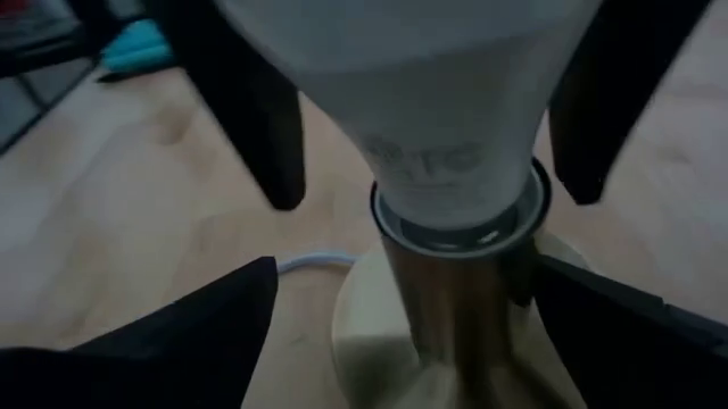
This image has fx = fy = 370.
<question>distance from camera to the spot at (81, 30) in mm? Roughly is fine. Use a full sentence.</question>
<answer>The picture puts the spot at (81, 30) at a depth of 535 mm.</answer>
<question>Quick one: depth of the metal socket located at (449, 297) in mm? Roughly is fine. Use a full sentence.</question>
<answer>The picture puts the metal socket located at (449, 297) at a depth of 89 mm.</answer>
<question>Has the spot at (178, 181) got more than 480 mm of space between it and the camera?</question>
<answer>nope</answer>
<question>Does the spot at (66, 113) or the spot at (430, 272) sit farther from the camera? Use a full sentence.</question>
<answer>Out of the spot at (66, 113) and the spot at (430, 272), the one further from the camera is the spot at (66, 113).</answer>
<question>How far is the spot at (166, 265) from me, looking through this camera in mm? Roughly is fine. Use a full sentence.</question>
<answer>The spot at (166, 265) is at a depth of 207 mm.</answer>
